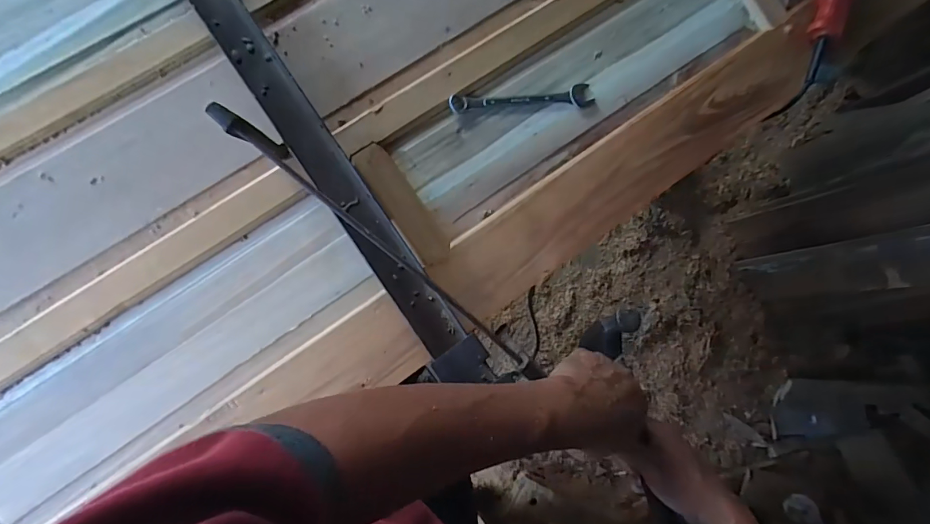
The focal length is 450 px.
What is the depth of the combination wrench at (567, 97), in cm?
60.9
